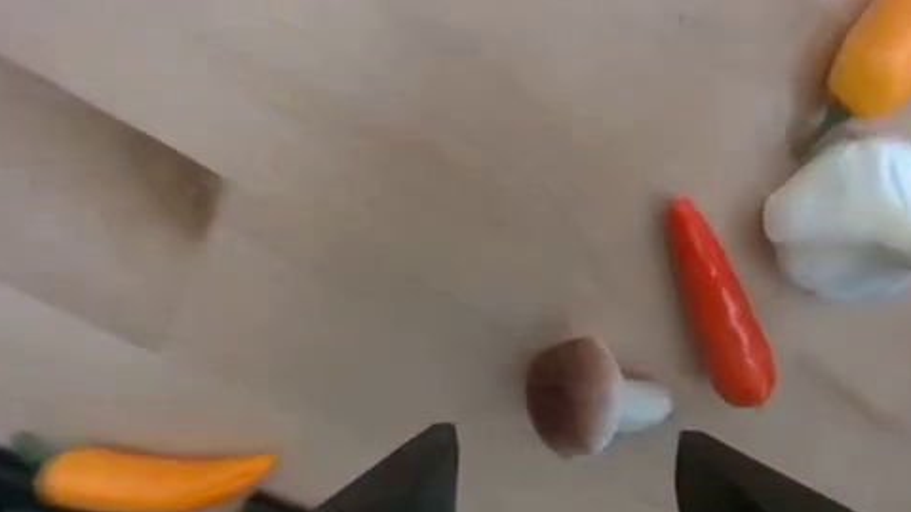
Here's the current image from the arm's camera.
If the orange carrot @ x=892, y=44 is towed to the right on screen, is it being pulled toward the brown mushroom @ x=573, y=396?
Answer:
No.
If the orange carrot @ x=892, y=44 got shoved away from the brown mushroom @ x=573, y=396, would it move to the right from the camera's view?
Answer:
Yes.
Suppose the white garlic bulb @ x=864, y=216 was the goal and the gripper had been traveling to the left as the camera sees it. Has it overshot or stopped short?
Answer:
Overshot.
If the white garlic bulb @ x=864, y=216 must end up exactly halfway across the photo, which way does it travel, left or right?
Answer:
Left.
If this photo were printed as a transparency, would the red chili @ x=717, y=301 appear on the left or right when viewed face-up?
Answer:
Right.
